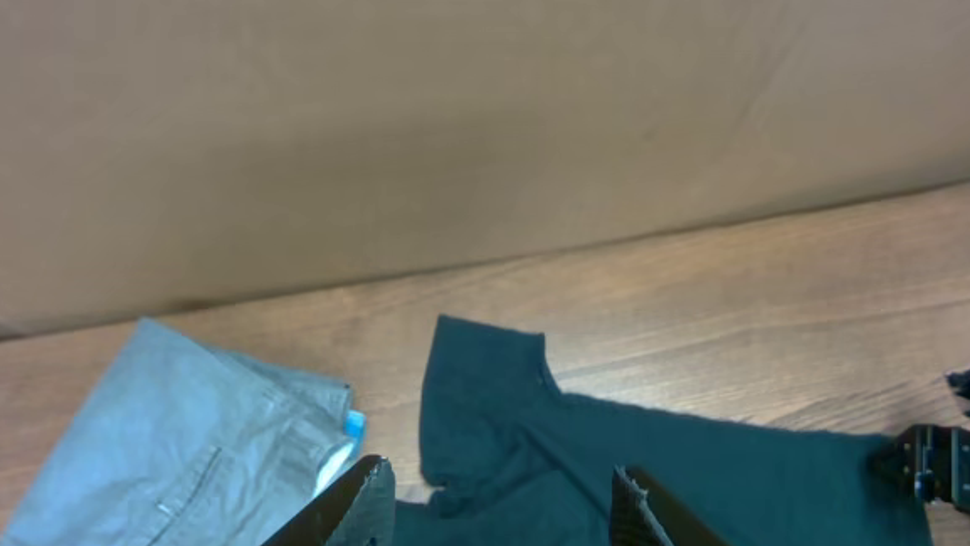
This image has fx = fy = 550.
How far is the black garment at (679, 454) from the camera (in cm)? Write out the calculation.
Real span ≈ 47.4 cm
Opposite edges: (422, 454), (866, 454)
Span in pixels = 866 - 422 = 444 px
Depth = focal length · real span / span in pixels = 550 · 47.4 / 444 = 58.7 cm
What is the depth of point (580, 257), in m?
0.713
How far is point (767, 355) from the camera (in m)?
0.645
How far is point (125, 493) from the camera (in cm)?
46.6
